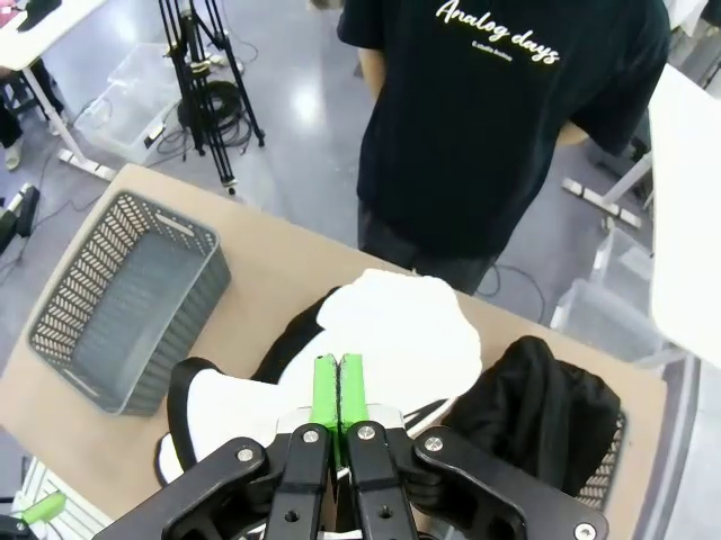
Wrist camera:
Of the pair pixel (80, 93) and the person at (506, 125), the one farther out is pixel (80, 93).
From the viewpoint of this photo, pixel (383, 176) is 0.705 m away.
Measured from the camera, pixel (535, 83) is 0.424 m away.
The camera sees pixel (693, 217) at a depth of 0.805 m.
